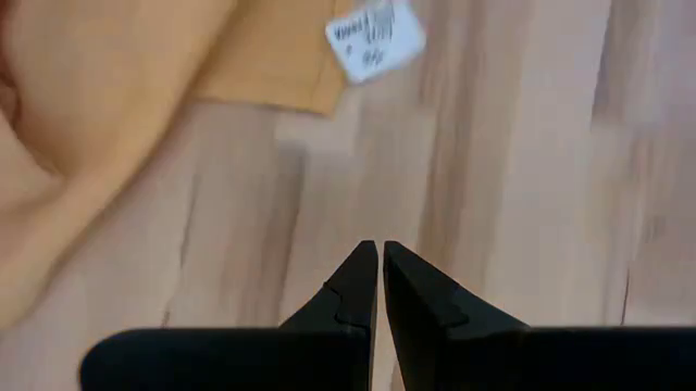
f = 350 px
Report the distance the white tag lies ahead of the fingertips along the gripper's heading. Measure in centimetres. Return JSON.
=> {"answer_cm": 11.3}
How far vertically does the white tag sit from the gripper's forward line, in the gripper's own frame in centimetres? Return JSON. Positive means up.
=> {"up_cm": 7.2}
